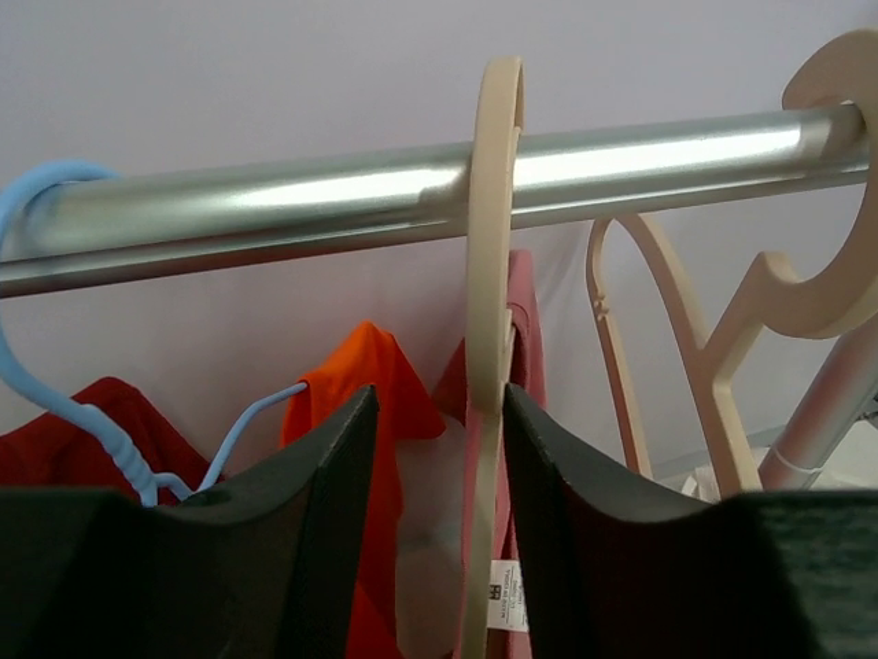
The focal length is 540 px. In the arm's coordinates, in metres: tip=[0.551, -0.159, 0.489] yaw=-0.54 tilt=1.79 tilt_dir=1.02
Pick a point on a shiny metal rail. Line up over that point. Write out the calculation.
Shiny metal rail: pixel (139, 227)
Spot straight below the gripper: (437, 397)
Offset right in the picture ≈ -0.053 m
Offset up in the picture ≈ -0.017 m (measured in the arm's xy plane; from this camera angle, the point appears above the landing spot)
Picture right, in the arm's axes = (cos(yaw), sin(yaw)) = (cos(-0.54), sin(-0.54)) = (0.858, -0.514)
Picture up, in the arm's axes = (-sin(yaw), cos(yaw)) = (0.514, 0.858)
Move = offset right * picture right + offset up * picture up = -0.053 * (0.858, -0.514) + (-0.017) * (0.514, 0.858) = (-0.054, 0.013) m
Target = tip + move = (0.551, -0.159) + (-0.054, 0.013) = (0.497, -0.146) m
Length of the move = sqrt((-0.054)^2 + 0.013^2) = 0.056 m
Already lined up (within 0.02 m)? 0.056 >= 0.02, so no
